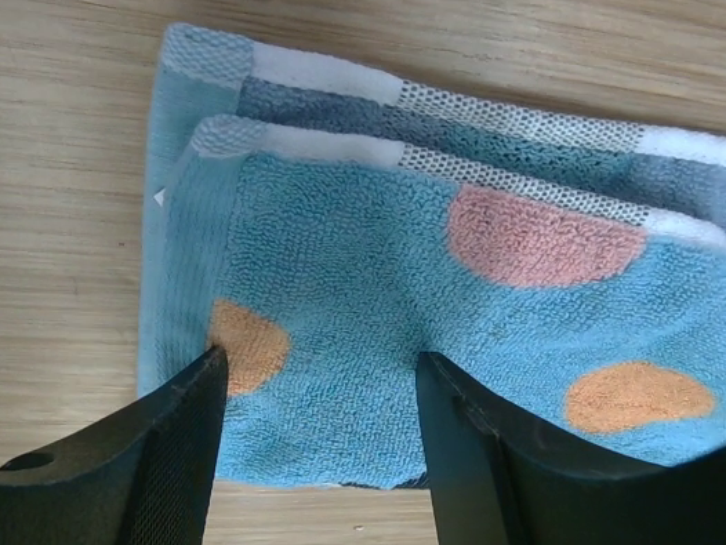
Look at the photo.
The surface at 360,129 lies at roughly 11.1 cm from the camera.
The surface at 536,197 appears at a camera distance of 12.2 cm.
From the lens, the surface at 225,65 is about 10.1 cm away.
The distance separating the surface at 465,538 and the surface at 360,129 is roughly 8.0 cm.
The distance from the camera to the surface at 314,301 is 13.0 cm.
The estimated distance from the surface at 527,511 to the surface at 609,124 is 9.0 cm.
The camera depth at the surface at 465,538 is 9.5 cm.
